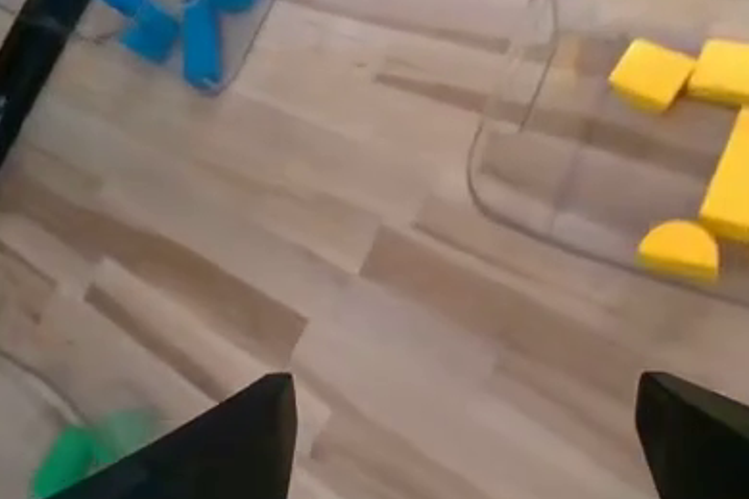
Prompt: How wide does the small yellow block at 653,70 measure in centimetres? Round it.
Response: 4 cm.

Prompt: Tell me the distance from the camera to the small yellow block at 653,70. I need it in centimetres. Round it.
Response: 35 cm.

